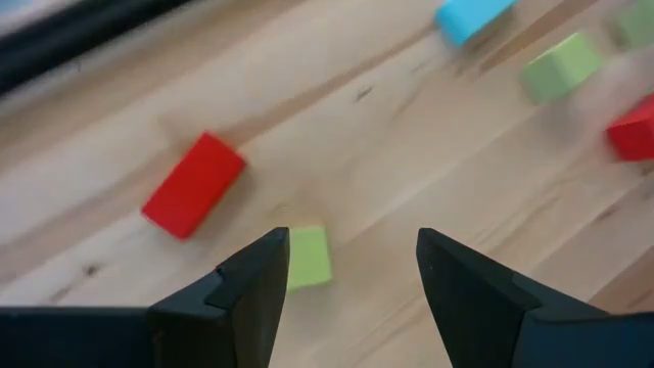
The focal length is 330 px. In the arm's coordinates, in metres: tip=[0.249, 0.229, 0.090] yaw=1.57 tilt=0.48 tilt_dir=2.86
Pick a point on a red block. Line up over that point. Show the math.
Red block: pixel (202, 175)
Where the gripper would land: (327, 236)
Error right in the picture: about -0.070 m
Error up in the picture: about 0.035 m
Picture right, in the arm's axes = (cos(yaw), sin(yaw)) = (cos(1.57), sin(1.57)) = (0.001, 1.000)
Picture up, in the arm's axes = (-sin(yaw), cos(yaw)) = (-1.000, 0.001)
Move = error right * picture right + error up * picture up = -0.070 * (0.001, 1.000) + 0.035 * (-1.000, 0.001) = (-0.035, -0.070) m
New position = tip + move = (0.249, 0.229) + (-0.035, -0.070) = (0.214, 0.159) m
Distance to move = sqrt((-0.035)^2 + (-0.070)^2) = 0.078 m
Lined up before moving (within 0.02 m)? 0.078 >= 0.02, so no
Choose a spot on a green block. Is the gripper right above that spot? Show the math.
Green block: pixel (310, 267)
Where the gripper would land: (327, 236)
Error right in the picture: about -0.011 m
Error up in the picture: about -0.017 m
Picture right, in the arm's axes = (cos(yaw), sin(yaw)) = (cos(1.57), sin(1.57)) = (0.001, 1.000)
Picture up, in the arm's axes = (-sin(yaw), cos(yaw)) = (-1.000, 0.001)
Move = error right * picture right + error up * picture up = -0.011 * (0.001, 1.000) + (-0.017) * (-1.000, 0.001) = (0.017, -0.011) m
New position = tip + move = (0.249, 0.229) + (0.017, -0.011) = (0.266, 0.218) m
Distance to move = sqrt(0.017^2 + (-0.011)^2) = 0.02025 m
Lined up (within 0.02 m)? 0.02025 >= 0.02, so no
